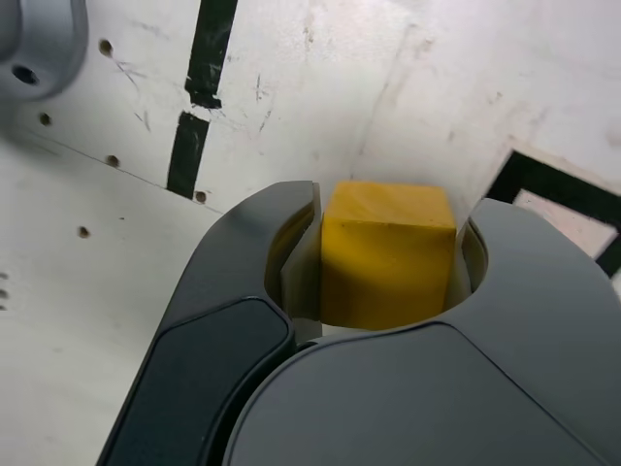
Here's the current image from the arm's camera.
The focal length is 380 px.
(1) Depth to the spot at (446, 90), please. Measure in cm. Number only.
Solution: 20.2
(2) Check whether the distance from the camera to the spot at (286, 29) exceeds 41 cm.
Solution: No.
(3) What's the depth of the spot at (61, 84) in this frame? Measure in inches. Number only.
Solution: 9.0
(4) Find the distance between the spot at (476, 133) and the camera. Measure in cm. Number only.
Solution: 20.8
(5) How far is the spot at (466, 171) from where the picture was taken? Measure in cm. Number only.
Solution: 21.7
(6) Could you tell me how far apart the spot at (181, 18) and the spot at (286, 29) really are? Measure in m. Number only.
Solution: 0.059
